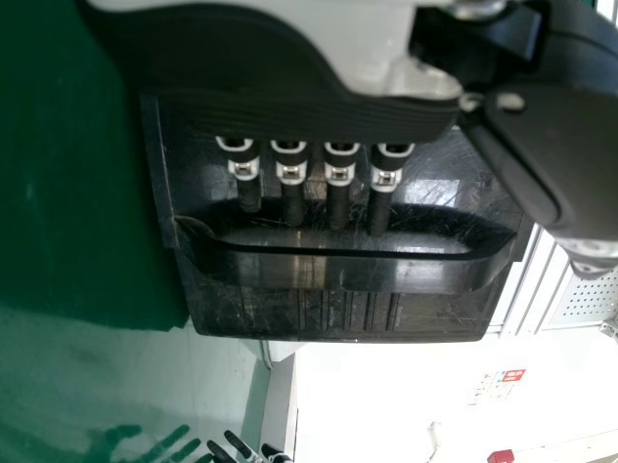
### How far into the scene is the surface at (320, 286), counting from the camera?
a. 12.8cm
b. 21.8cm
b.

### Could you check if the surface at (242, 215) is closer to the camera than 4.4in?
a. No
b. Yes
a.

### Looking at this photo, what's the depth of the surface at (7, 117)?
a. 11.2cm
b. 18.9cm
a.

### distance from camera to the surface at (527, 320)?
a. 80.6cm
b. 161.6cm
a.

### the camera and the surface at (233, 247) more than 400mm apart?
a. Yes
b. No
b.

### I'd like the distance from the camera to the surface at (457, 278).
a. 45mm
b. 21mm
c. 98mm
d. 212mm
d.

